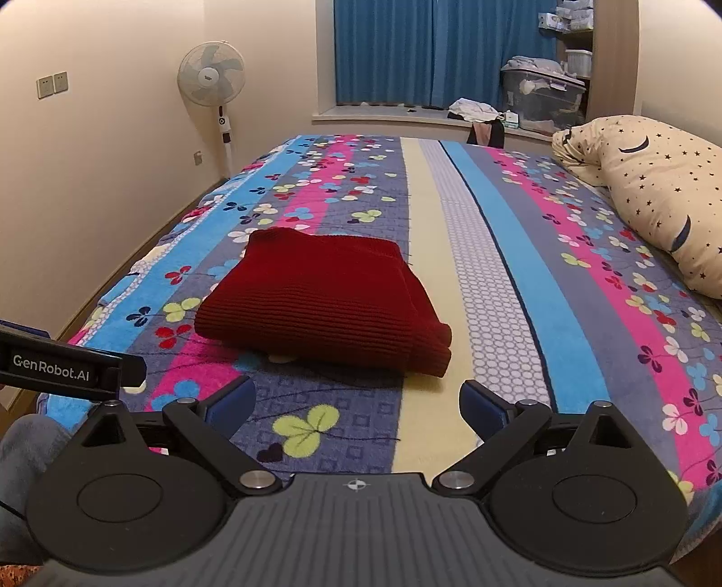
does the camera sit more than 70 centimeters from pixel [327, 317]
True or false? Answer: False.
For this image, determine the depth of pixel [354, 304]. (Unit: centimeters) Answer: 40.7 centimeters from the camera.
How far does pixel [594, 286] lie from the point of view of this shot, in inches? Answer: It's about 23.5 inches away.
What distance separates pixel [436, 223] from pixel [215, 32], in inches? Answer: My estimate is 83.4 inches.
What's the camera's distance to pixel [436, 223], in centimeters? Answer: It's 78.8 centimeters away.
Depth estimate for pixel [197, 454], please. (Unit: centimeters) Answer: 6.5 centimeters.
